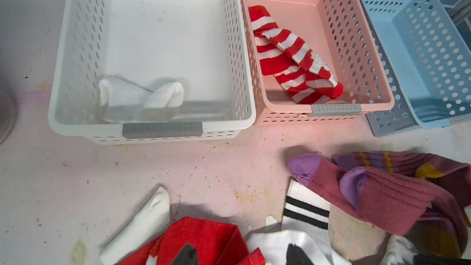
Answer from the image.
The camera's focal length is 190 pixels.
### To reach the white sock at pixel (x=140, y=97) from the image centre, should the gripper move away from or towards the image's right edge?
away from

### Would a sideways shift to the camera's right take the gripper toward or away from the white sock at pixel (x=140, y=97)?
away from

